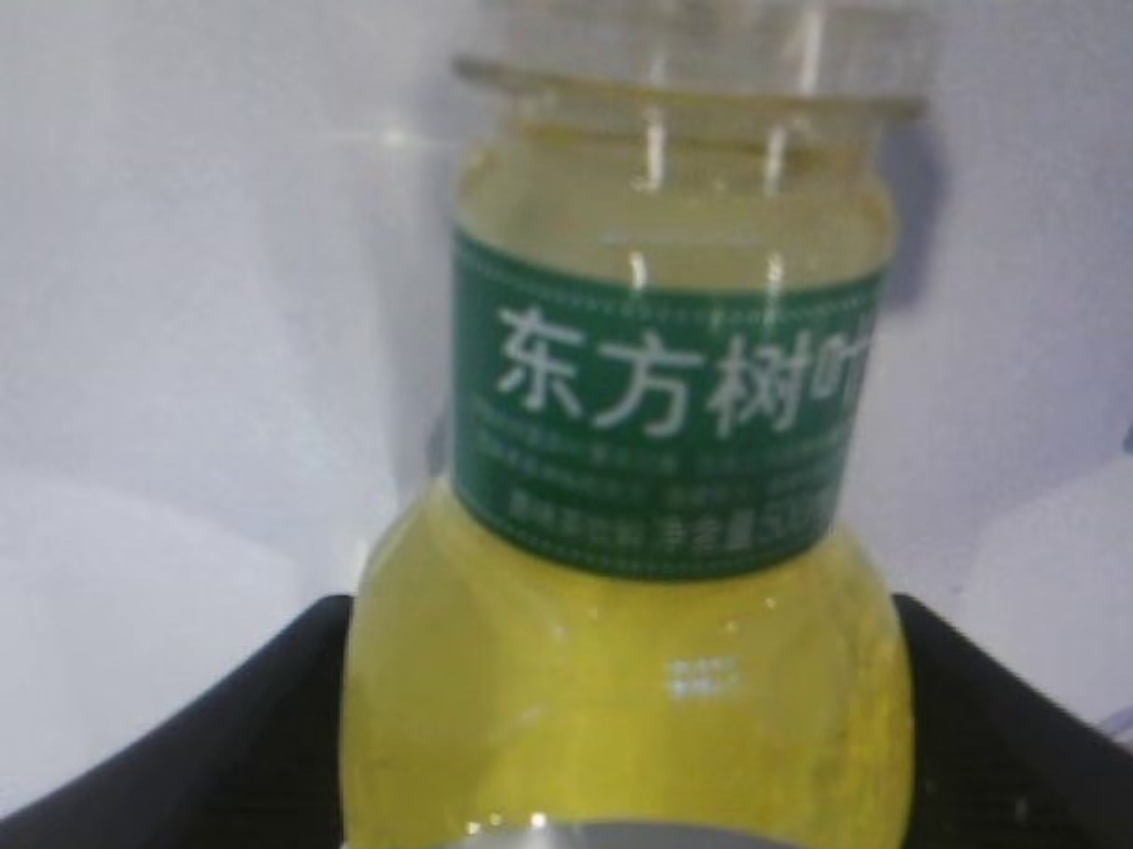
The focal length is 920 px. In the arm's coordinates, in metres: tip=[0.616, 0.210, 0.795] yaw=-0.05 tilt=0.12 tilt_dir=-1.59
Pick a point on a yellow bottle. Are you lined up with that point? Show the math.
Yellow bottle: at (628, 685)
Where the gripper would land: (615, 569)
Offset right in the picture ≈ 0.000 m
Offset up in the picture ≈ 0.028 m, after correcting for the viewing angle (in raw pixels, the point is below the landing spot)
Picture right, in the arm's axes = (cos(yaw), sin(yaw)) = (cos(-0.05), sin(-0.05)) = (0.999, -0.050)
Picture up, in the arm's axes = (-sin(yaw), cos(yaw)) = (0.050, 0.999)
Move = offset right · picture right + offset up · picture up = 0.000 · (0.999, -0.050) + 0.028 · (0.050, 0.999) = (0.001, 0.028) m
New position = tip + move = (0.616, 0.210) + (0.001, 0.028) = (0.617, 0.238) m
Length of the move = √(0.001² + 0.028²) = 0.028 m
Lined up (within 0.02 m)? 0.028 ≥ 0.02, so no
